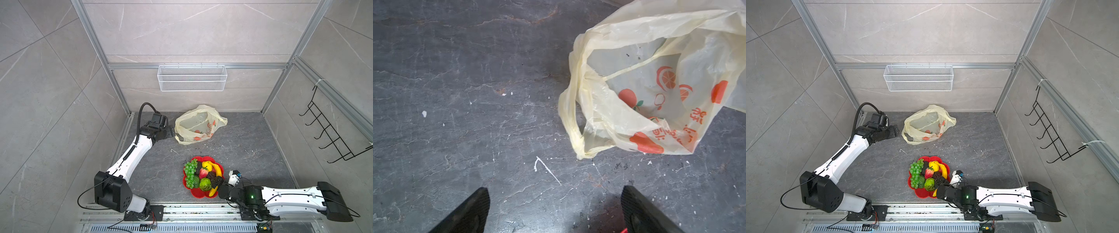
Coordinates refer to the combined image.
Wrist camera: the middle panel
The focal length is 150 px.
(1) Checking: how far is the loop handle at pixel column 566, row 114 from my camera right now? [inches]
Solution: 8.4 in
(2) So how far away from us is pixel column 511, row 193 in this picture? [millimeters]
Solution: 266 mm
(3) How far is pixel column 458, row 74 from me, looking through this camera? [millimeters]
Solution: 267 mm
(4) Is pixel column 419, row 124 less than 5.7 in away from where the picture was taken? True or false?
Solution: False
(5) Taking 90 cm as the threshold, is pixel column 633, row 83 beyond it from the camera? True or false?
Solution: False
